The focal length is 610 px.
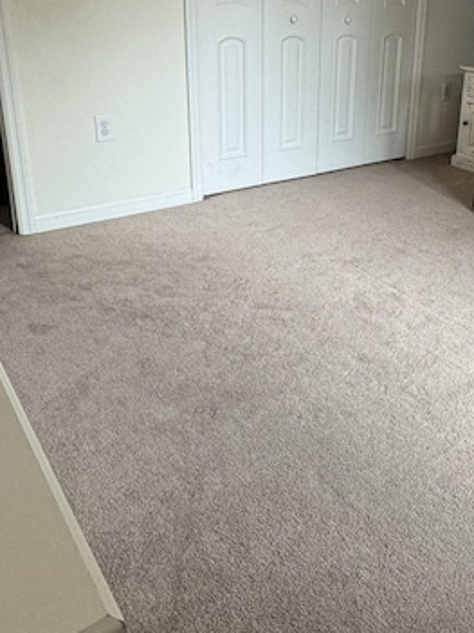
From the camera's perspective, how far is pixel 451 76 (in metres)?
3.74

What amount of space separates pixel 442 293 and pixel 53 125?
1.84m

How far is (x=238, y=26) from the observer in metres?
2.95

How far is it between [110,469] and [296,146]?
7.50ft

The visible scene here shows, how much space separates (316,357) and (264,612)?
84cm

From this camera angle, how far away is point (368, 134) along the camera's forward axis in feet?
12.0

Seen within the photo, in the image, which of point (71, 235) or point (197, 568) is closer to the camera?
point (197, 568)

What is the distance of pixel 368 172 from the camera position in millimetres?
3638

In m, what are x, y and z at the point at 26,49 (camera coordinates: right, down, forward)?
(-0.86, -1.14, 2.60)

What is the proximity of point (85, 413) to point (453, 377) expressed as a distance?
1.08 metres

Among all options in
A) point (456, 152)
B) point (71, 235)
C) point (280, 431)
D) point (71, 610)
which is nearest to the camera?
point (71, 610)

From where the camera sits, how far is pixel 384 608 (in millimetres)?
1340

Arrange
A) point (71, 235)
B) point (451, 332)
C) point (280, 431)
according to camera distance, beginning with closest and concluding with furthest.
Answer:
point (280, 431)
point (451, 332)
point (71, 235)

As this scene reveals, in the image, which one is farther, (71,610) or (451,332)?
(451,332)

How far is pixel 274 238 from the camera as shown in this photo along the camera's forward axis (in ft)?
9.33

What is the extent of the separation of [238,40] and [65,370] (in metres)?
1.87

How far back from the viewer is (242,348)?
83.6 inches

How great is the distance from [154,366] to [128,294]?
477mm

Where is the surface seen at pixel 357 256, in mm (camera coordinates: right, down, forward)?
(544, -279, 2640)

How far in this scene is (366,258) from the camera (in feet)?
8.60

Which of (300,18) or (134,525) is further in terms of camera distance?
(300,18)

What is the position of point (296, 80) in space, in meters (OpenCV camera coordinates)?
(0.34, -1.34, 3.24)

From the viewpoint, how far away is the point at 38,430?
1.87 m
